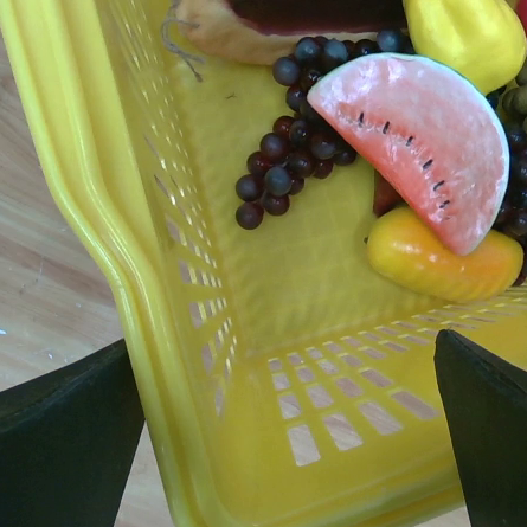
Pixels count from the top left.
- Sanity check: how long is the watermelon slice at pixel column 407, row 111 really in cm?
- roughly 13.1 cm
- Is the watermelon slice at pixel column 407, row 111's width under 3 cm?
- no
- Estimate depth: the yellow bell pepper at pixel column 476, row 36. Answer in cm.
- roughly 29.8 cm
